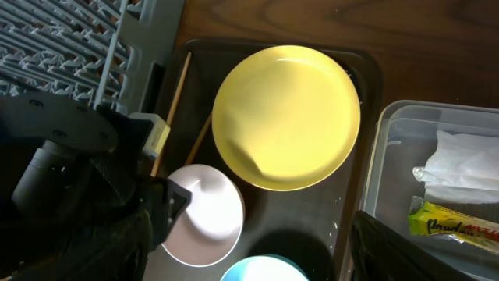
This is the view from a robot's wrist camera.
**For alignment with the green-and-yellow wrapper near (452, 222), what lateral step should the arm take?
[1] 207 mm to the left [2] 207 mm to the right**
[2]

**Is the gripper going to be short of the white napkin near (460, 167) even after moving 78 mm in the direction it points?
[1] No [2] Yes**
[2]

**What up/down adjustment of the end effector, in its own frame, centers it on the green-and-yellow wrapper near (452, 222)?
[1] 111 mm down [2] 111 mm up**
[1]

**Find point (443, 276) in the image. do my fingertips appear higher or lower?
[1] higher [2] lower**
[1]

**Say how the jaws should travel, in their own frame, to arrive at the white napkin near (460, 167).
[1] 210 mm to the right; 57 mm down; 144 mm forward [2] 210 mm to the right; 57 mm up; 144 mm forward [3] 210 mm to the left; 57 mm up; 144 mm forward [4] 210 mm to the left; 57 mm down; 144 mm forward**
[1]

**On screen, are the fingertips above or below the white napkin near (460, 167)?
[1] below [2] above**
[1]

